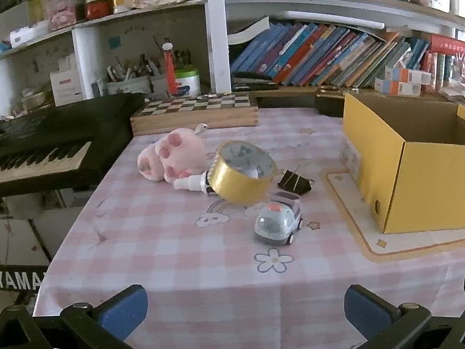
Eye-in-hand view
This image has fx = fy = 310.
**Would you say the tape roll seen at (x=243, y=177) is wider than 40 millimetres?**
yes

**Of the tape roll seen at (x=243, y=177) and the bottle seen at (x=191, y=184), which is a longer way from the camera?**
the bottle

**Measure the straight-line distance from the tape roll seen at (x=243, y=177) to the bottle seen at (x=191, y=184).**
about 0.091 metres

